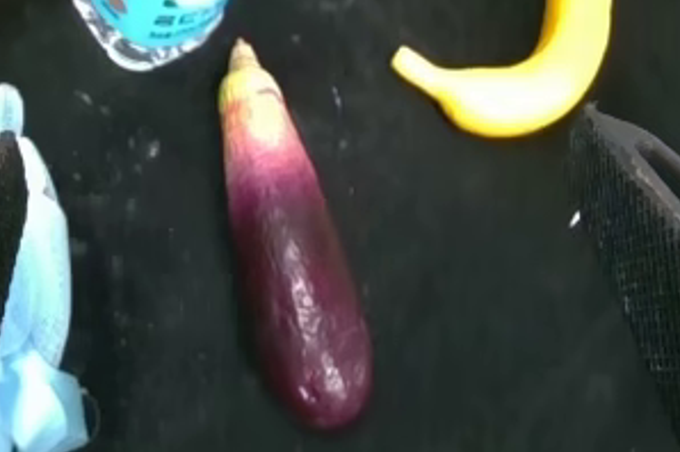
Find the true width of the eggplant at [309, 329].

1.6 in.

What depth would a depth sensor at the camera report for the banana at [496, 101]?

14.5 in.

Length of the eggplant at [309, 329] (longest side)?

6.5 in.

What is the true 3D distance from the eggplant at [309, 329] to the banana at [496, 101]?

6.6 in.

